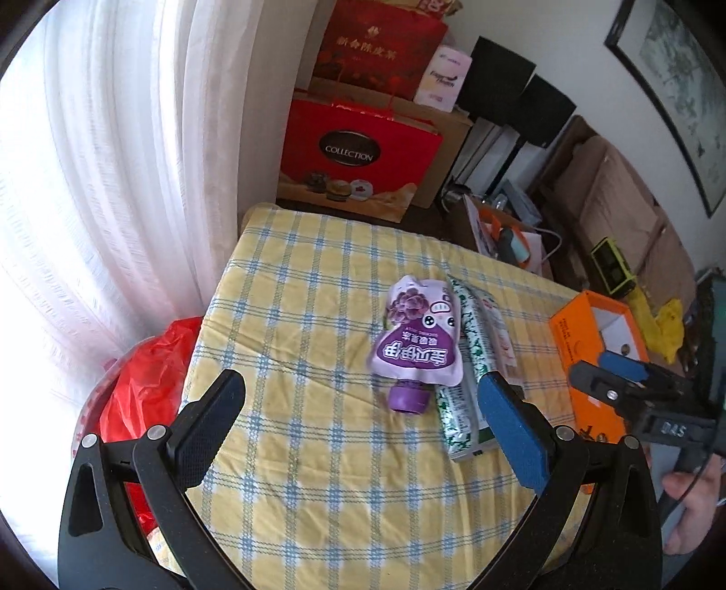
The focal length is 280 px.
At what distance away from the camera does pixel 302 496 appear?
0.148 meters

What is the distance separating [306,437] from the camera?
175mm

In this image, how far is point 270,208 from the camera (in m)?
0.300

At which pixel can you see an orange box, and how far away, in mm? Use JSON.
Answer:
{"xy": [573, 336], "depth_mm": 272}

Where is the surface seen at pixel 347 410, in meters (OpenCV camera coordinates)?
(-0.009, 0.087, 0.194)

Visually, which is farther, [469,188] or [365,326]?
[469,188]

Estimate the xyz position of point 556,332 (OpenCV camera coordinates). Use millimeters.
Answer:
(261, 53, 304)

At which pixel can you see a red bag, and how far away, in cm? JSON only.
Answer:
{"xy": [150, 377], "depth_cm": 24.0}

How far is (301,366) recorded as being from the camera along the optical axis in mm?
205

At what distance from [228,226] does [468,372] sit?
271mm

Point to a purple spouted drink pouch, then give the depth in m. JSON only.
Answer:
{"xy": [415, 345], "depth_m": 0.220}

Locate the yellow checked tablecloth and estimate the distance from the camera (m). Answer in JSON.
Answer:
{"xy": [318, 454], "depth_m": 0.170}

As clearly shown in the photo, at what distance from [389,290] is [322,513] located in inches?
7.70

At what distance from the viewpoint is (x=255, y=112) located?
246mm

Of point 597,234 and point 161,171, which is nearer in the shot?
point 161,171

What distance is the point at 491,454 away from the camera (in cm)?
19.5

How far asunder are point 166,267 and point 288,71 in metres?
0.282

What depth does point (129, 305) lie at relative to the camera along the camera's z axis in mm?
275

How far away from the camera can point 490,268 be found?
34.4 centimetres

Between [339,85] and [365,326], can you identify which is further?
[339,85]

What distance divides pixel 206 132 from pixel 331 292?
17.9 centimetres
